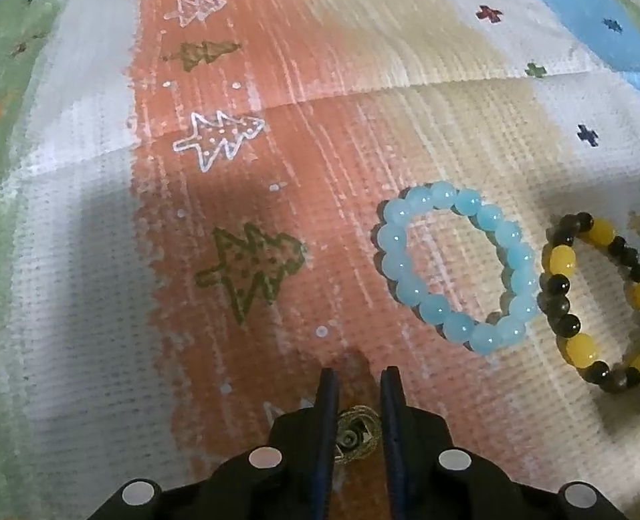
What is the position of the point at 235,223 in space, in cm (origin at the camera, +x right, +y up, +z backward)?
(-3.4, 1.5, -16.2)

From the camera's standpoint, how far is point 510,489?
0.206 ft

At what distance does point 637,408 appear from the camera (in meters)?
0.129

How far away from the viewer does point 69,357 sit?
0.442 feet

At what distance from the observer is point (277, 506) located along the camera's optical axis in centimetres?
6.8

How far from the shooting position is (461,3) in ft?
0.800

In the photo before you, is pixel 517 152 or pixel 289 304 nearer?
pixel 289 304

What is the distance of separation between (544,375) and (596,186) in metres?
0.110

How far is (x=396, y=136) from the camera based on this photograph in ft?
0.603

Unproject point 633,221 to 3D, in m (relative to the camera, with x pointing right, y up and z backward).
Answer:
(0.164, 0.023, -0.171)

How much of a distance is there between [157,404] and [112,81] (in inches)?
6.94

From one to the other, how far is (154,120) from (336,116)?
0.090 meters

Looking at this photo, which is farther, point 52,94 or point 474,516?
point 52,94

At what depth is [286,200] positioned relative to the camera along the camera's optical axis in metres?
0.166

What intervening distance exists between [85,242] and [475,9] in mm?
284

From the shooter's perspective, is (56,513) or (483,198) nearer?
(56,513)

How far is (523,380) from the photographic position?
137 mm
